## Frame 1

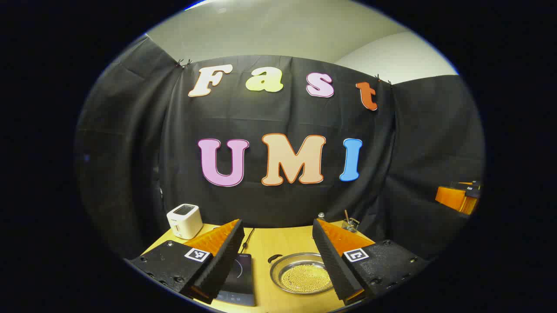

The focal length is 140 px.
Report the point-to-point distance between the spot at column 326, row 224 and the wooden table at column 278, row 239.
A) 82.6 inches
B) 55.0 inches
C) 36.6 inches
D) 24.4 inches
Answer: D) 24.4 inches
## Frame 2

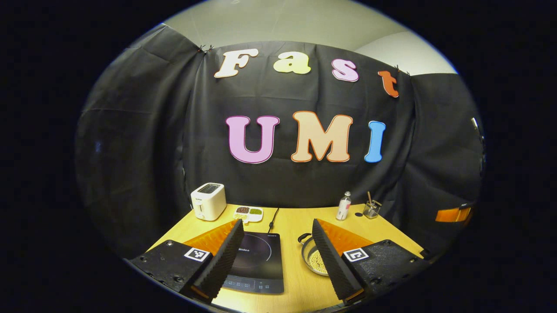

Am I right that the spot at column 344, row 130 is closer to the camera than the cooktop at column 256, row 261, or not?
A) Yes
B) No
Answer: B) No
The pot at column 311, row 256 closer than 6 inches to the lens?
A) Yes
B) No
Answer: B) No
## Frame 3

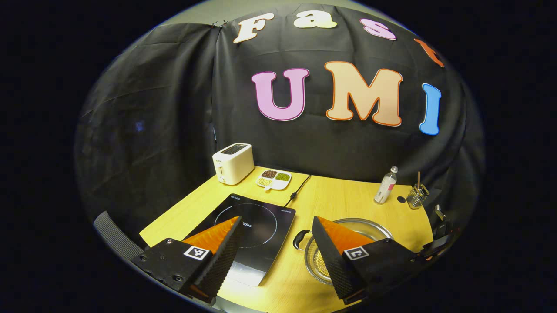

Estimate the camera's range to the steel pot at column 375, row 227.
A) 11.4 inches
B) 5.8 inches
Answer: A) 11.4 inches
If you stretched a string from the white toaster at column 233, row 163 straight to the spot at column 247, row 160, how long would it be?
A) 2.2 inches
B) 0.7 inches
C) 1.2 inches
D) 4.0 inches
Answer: D) 4.0 inches
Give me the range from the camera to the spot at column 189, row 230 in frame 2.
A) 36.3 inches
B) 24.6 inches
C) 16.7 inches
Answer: C) 16.7 inches
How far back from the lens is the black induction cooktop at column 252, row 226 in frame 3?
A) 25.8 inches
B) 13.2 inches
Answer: B) 13.2 inches
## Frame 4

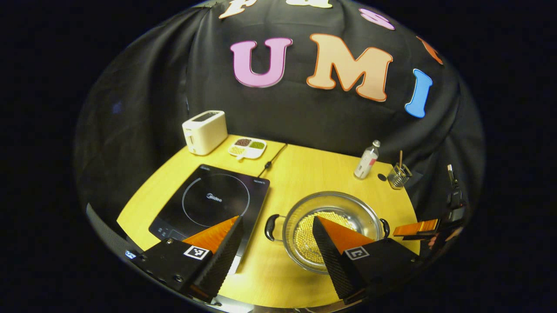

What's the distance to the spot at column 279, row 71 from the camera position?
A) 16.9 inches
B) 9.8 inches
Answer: A) 16.9 inches
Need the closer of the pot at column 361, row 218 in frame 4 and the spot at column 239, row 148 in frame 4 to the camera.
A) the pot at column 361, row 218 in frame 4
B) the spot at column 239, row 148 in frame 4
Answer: A) the pot at column 361, row 218 in frame 4
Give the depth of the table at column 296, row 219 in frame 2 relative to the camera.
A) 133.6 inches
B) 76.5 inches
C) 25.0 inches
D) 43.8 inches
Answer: C) 25.0 inches
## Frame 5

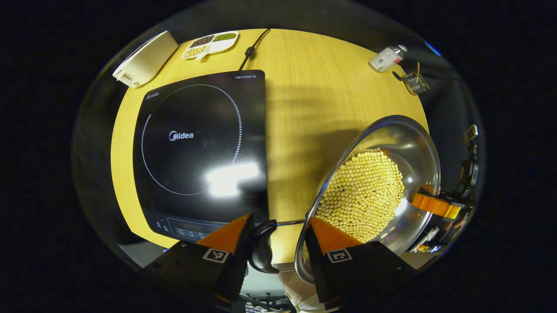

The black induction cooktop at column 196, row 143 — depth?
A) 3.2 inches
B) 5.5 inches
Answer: B) 5.5 inches
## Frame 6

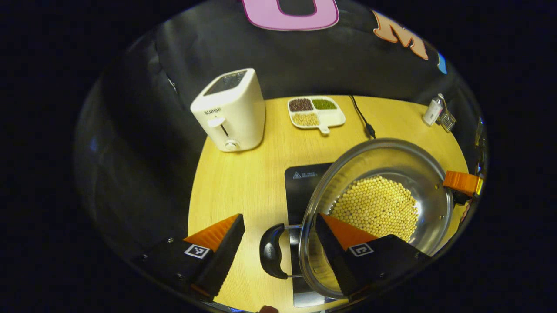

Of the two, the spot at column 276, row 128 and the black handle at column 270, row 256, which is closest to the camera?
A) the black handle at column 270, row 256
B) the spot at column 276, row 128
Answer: A) the black handle at column 270, row 256
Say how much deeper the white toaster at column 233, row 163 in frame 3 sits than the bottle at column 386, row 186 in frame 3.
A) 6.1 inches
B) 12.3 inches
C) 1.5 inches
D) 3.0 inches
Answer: A) 6.1 inches
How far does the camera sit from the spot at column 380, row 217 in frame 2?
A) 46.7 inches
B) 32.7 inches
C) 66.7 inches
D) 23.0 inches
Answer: D) 23.0 inches
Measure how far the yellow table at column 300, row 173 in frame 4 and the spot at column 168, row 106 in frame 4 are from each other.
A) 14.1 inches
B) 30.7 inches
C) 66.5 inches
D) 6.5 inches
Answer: B) 30.7 inches
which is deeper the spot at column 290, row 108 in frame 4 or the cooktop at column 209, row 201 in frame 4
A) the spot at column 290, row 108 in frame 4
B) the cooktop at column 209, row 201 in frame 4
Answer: A) the spot at column 290, row 108 in frame 4
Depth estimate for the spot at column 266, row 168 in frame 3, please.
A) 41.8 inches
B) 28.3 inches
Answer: B) 28.3 inches
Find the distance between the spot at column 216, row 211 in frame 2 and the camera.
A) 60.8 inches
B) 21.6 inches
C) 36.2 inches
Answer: B) 21.6 inches
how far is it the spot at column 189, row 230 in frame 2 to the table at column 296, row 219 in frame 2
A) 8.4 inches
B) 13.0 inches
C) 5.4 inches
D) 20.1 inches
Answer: D) 20.1 inches
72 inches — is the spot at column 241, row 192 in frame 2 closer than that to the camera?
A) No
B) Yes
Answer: B) Yes
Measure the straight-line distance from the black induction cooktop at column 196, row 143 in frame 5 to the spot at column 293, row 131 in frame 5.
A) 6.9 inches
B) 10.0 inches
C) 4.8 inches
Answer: C) 4.8 inches
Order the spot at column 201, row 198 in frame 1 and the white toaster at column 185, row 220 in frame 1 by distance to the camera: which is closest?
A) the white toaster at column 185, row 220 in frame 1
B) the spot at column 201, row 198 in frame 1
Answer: A) the white toaster at column 185, row 220 in frame 1
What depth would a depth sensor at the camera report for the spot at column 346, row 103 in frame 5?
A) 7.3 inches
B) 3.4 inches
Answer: A) 7.3 inches
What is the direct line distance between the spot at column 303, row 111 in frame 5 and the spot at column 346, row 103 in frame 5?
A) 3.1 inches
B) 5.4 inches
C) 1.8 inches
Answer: A) 3.1 inches
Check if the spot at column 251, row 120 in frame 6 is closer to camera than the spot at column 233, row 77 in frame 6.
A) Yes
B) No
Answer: A) Yes
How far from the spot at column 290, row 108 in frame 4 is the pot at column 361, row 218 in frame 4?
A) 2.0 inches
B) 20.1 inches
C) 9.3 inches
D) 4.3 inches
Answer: B) 20.1 inches
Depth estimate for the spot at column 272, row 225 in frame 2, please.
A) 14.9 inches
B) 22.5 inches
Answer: B) 22.5 inches
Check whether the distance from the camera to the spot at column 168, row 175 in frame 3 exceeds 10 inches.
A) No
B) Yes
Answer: B) Yes
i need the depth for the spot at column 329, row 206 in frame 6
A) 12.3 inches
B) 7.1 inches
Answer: B) 7.1 inches
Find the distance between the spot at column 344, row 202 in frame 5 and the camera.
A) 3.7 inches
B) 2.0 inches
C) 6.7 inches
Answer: C) 6.7 inches
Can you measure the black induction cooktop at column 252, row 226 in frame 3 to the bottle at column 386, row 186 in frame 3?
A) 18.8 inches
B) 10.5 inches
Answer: A) 18.8 inches
